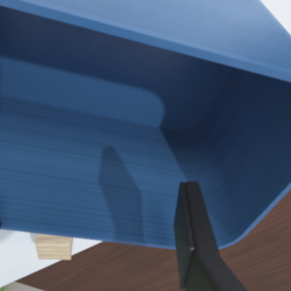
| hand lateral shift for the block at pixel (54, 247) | Left: 5 centimeters. |
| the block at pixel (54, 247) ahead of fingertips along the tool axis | 7 centimeters. |
